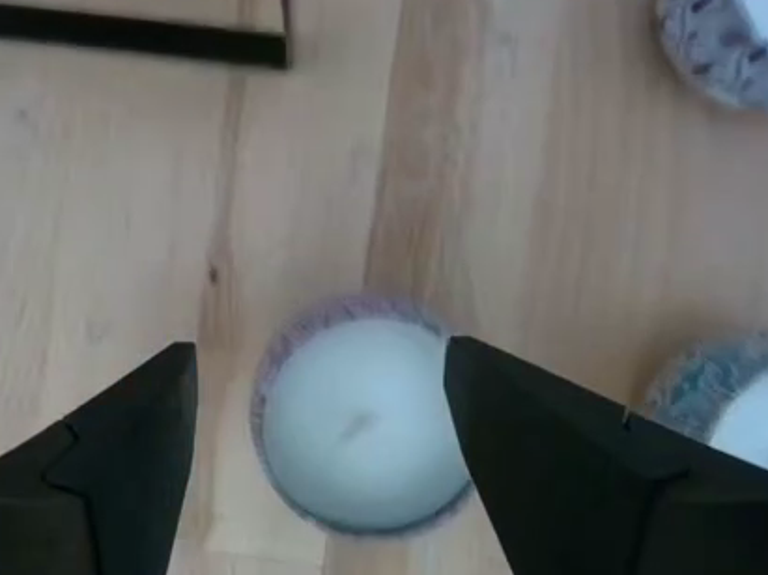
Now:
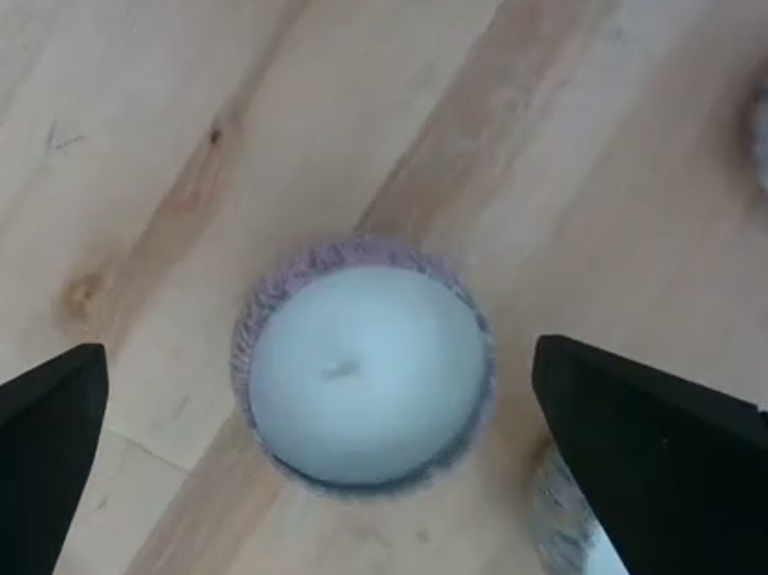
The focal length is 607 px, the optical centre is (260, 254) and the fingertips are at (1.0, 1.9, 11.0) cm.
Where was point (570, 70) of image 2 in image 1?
[478, 86]
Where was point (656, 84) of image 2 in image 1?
[561, 59]
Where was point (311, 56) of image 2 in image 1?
[259, 175]
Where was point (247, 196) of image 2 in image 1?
[260, 309]
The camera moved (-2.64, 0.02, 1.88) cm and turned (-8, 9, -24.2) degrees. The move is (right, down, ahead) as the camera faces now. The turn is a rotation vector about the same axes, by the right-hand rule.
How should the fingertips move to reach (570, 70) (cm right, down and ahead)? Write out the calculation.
In image 1: (478, 86)
Lens distortion: small
Corrected for the turn = (478, 86) rotated by (8, -9, 24.2) degrees = (449, 90)
Shift in x = 449 − 570 = -121 px
Pixels from centre = 449 − 260 = 189 px
Depth = (focal length × move right − pixels from centre × move ahead) ÷ shift = (607 × (-2.64) − 189 × 1.88) ÷ (-121) = (-1602.48 − 355.32) ÷ (-121) = -1957.8 ÷ (-121) = 16.2 cm
Right of the camera ≈ 8.4 cm
Down from the camera ≈ -5.0 cm
From the fingertips = (right, down, depth) − fingertips = (8.4, -5.0, 16.2) − (1.0, 1.9, 11.0) = (7.4, -6.9, 5.2) cm
Would the fingertips close on that exact spot? no
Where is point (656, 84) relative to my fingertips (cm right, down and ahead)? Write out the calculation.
In image 1: (561, 59)
Lens distortion: small
Corrected for the turn = (561, 59) rotated by (8, -9, 24.2) degrees = (529, 101)
Shift in x = 529 − 656 = -127 px
Pixels from centre = 529 − 260 = 269 px
Depth = (focal length × move right − pixels from centre × move ahead) ÷ shift = (607 × (-2.64) − 269 × 1.88) ÷ (-127) = (-1602.48 − 505.72) ÷ (-127) = -2108.2 ÷ (-127) = 16.6 cm
Right of the camera ≈ 11.0 cm
Down from the camera ≈ -4.7 cm
From the fingertips = (right, down, depth) − fingertips = (11.0, -4.7, 16.6) − (1.0, 1.9, 11.0) = (10.0, -6.6, 5.6) cm
Would the fingertips close on that exact spot? no
